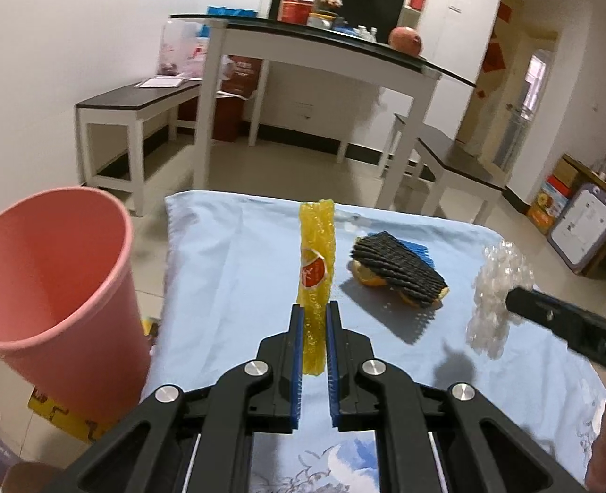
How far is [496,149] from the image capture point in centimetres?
275.7

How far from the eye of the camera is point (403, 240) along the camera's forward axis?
0.38 metres

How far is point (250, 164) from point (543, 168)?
2491 mm

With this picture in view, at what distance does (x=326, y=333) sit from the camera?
0.10 m

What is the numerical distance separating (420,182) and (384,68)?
149.5cm

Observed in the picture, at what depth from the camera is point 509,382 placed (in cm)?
22.2

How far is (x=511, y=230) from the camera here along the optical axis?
182.4cm

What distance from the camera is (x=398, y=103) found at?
1.73 m

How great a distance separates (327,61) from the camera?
0.65 metres

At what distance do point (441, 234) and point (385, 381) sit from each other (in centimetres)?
38.4

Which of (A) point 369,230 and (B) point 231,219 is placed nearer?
(B) point 231,219

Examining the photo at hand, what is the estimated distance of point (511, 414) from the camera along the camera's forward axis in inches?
7.50

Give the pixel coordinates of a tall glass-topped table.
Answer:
(313, 43)

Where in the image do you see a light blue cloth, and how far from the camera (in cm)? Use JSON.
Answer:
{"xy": [228, 284], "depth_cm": 26.5}

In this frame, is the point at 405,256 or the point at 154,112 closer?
the point at 405,256

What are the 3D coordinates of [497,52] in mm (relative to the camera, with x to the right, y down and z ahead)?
(2176, -2176, 2176)

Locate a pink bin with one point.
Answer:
[48,293]

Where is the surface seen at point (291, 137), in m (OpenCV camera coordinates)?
(-0.080, -0.746, 1.909)

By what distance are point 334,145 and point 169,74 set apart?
119.4 cm

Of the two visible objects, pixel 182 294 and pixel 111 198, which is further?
pixel 111 198

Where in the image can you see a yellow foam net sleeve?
(316, 256)
